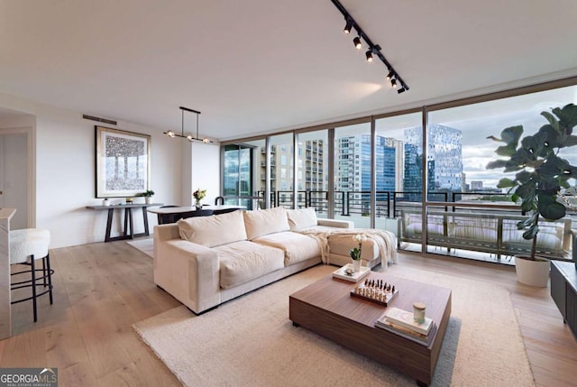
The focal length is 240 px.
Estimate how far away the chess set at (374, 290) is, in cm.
191.9
